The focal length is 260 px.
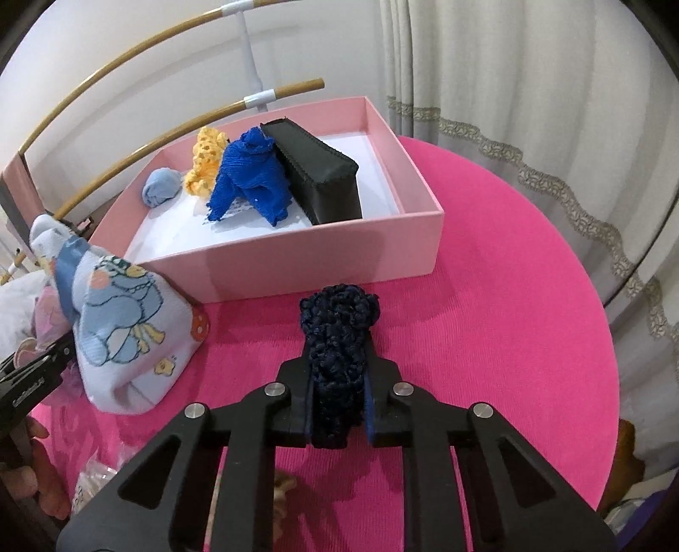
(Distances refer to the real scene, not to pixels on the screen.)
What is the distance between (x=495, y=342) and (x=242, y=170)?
20.0 cm

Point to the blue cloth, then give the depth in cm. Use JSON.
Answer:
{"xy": [250, 178], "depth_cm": 17.8}

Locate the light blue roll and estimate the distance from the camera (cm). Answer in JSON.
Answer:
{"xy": [160, 191], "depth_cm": 23.4}

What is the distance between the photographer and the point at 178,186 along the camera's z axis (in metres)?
0.255

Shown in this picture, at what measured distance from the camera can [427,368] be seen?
114mm

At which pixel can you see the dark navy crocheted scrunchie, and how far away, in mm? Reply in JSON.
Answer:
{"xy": [337, 335], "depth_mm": 104}

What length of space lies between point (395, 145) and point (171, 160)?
0.301 metres

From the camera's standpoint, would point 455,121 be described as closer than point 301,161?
No

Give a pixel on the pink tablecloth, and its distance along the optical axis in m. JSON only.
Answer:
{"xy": [509, 297], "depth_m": 0.129}

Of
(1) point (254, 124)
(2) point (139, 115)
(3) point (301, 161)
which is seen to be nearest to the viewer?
(3) point (301, 161)

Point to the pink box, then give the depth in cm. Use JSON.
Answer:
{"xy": [322, 259], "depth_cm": 13.0}

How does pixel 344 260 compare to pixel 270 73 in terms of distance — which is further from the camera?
pixel 270 73

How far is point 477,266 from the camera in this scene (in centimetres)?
14.6

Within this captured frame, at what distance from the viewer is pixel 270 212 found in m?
0.184

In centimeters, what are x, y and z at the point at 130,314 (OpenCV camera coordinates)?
(-9.6, 1.9, 9.4)

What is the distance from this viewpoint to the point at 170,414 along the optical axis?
0.110 m

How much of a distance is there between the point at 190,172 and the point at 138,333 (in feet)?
0.602

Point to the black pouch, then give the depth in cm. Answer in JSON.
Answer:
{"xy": [315, 175], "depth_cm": 13.5}

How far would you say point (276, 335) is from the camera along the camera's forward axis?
13.6 centimetres

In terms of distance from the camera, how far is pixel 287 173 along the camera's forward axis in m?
0.178

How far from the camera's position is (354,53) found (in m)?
1.055

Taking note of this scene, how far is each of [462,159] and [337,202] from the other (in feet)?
0.578

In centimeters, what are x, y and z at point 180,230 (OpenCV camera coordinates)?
(-14.4, -4.1, 20.9)
